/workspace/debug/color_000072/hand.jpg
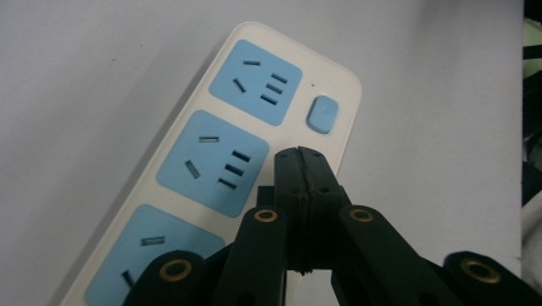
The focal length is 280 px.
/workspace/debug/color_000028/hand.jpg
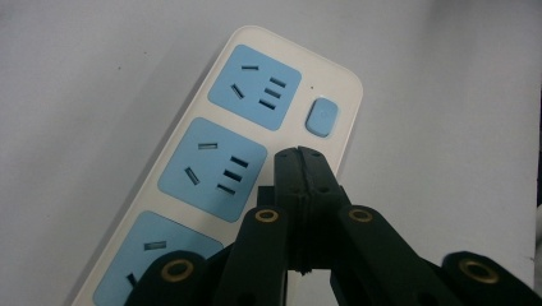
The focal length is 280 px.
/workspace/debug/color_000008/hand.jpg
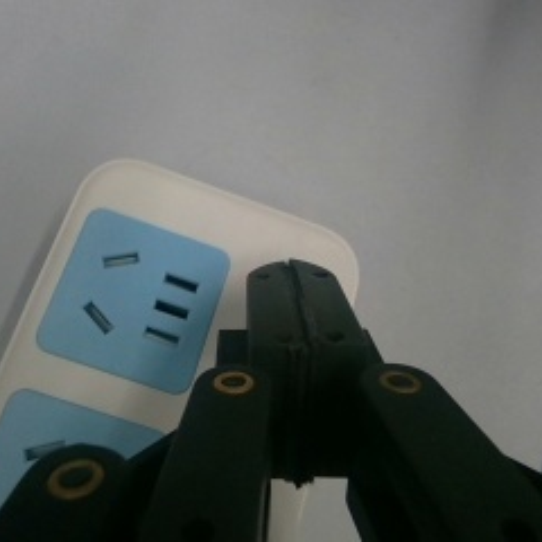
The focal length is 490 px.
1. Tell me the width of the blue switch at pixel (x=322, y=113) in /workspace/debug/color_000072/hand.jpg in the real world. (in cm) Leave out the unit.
1.3
